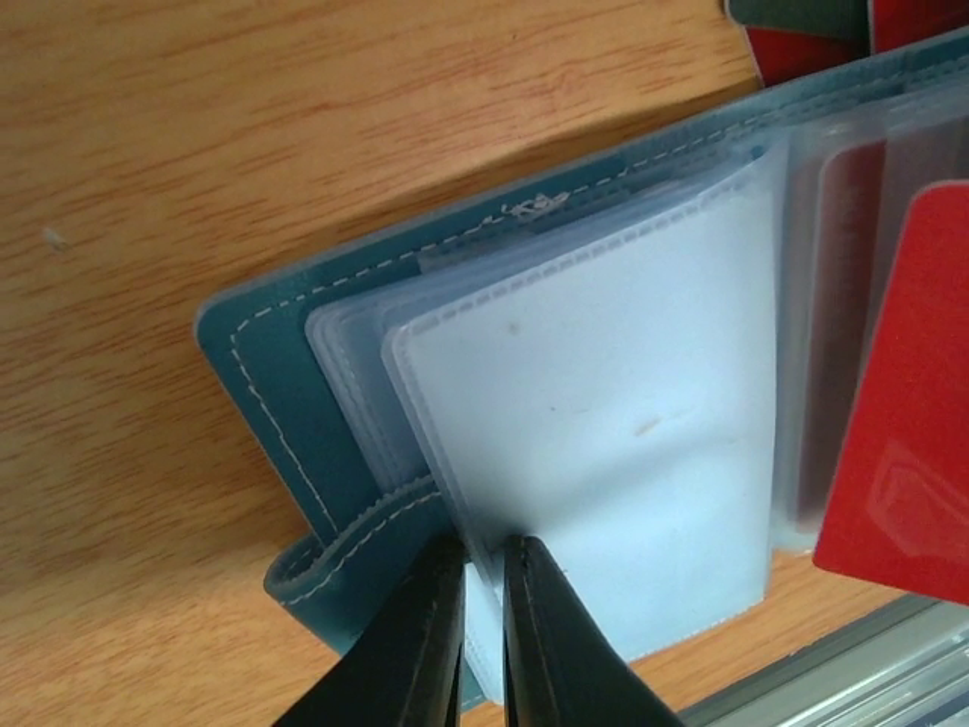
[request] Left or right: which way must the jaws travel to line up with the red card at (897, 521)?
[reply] right
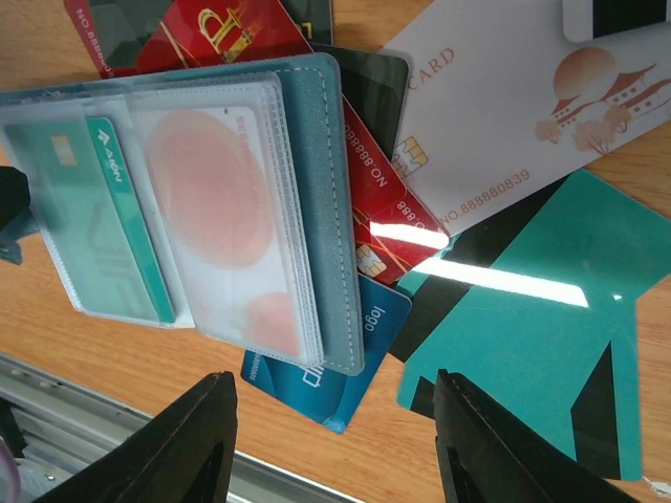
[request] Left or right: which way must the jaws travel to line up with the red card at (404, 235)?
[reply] right
